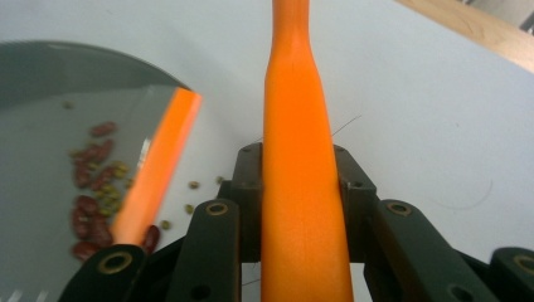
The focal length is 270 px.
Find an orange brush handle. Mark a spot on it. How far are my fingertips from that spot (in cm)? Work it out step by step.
Where the fingertips would meet: at (288, 166), depth ≈ 11.2 cm
Orange brush handle: at (136, 217), depth ≈ 14.2 cm
Ahead = object depth - fingertip depth = 14.2 - 11.2 = 3.0 cm
Right of the fingertips ≈ -7.7 cm
Down from the fingertips ≈ 2.8 cm
Total distance = sqrt(ahead^2 + right^2 + down^2) = sqrt(3.0^2 + (-7.7)^2 + 2.8^2) = 8.7 cm
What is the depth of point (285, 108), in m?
0.096
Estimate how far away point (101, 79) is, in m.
0.192
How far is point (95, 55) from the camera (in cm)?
20.4
